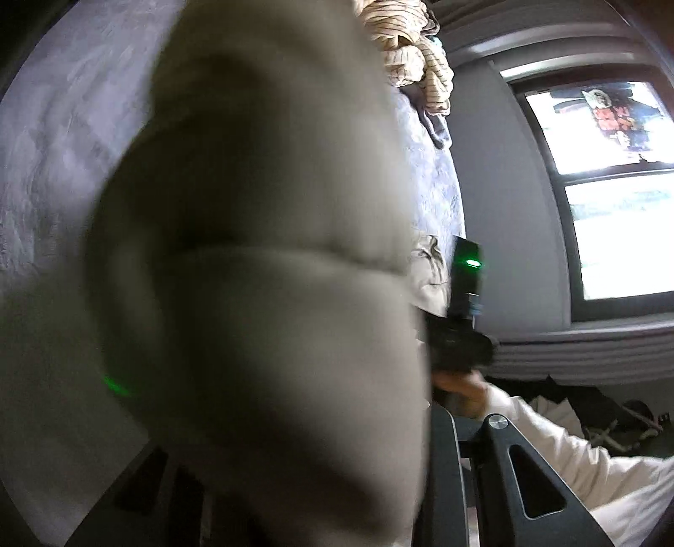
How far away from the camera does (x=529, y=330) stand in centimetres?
87.4

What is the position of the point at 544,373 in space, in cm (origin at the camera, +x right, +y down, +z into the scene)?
(85.4, 35.3, 78.3)

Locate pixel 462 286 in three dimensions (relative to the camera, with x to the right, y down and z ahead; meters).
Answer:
(0.112, -0.001, 0.214)

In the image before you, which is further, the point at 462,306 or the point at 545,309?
the point at 545,309

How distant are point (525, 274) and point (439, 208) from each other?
63.5 cm

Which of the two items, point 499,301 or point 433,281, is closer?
point 433,281

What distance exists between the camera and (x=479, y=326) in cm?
102.5

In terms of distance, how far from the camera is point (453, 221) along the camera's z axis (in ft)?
2.161

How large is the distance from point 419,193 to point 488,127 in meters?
0.964

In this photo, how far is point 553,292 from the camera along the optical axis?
816mm

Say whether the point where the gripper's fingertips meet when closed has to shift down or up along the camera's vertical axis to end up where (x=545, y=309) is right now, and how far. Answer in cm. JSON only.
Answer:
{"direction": "down", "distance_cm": 5.9}

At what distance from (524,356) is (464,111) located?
1288 mm

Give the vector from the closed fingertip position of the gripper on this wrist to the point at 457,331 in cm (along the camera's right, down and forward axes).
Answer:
(10.1, 0.3, 7.1)

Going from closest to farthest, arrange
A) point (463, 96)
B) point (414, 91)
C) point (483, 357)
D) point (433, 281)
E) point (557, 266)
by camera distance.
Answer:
point (483, 357)
point (433, 281)
point (414, 91)
point (557, 266)
point (463, 96)

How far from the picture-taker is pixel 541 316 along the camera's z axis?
0.845m

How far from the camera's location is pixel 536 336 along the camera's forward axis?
83.7 cm

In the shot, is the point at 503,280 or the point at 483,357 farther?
the point at 503,280

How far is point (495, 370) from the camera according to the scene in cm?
94.3

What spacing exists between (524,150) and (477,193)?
1.173 feet

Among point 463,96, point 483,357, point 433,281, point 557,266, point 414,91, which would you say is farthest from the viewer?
point 463,96

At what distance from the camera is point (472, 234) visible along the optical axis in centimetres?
107.8

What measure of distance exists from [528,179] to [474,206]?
1.042 feet

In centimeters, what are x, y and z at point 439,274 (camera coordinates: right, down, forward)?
(18.9, -2.3, 46.0)

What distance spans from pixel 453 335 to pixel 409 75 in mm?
705

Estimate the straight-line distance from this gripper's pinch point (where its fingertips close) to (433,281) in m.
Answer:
0.369

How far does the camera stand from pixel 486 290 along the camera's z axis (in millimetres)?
1022
